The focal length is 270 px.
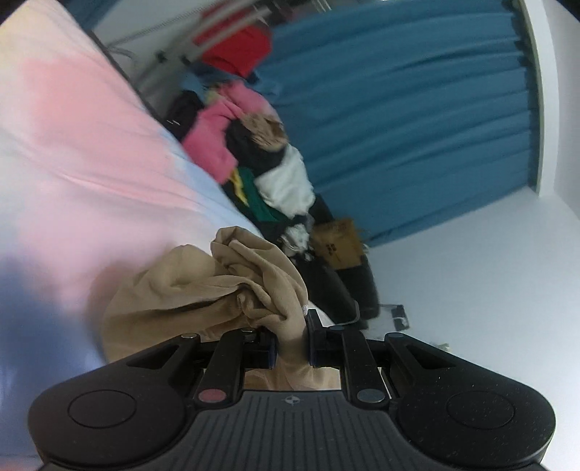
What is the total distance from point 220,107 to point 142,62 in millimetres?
613

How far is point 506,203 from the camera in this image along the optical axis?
5.233 ft

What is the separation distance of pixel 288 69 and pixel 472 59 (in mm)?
1090

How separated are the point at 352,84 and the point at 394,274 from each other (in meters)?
1.270

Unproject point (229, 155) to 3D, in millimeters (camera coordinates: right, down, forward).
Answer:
(-246, -377, 1017)

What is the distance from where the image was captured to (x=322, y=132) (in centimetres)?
144.1

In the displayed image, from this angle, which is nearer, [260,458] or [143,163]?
[260,458]

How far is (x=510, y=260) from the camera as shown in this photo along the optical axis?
1.368m

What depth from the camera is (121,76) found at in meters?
0.331

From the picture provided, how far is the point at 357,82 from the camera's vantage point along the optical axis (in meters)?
1.205

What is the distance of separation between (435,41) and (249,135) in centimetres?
114.5

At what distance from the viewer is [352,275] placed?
5.864 ft

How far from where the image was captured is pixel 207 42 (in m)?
0.789

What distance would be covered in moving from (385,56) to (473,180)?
1.124 metres

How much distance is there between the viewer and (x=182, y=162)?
0.451 metres

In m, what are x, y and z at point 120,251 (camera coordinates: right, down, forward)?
(-0.207, 0.001, 0.283)

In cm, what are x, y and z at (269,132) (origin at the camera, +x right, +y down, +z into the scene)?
(-9.4, -50.7, 108.5)

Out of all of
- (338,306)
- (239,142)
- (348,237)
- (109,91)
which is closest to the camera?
(109,91)

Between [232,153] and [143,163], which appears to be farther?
[232,153]

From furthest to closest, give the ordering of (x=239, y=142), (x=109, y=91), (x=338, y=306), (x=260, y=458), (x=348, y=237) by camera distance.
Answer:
(x=348, y=237), (x=338, y=306), (x=239, y=142), (x=109, y=91), (x=260, y=458)

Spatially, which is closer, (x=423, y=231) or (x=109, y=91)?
(x=109, y=91)

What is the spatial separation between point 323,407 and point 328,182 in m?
1.721

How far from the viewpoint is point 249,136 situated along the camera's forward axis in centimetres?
103.9
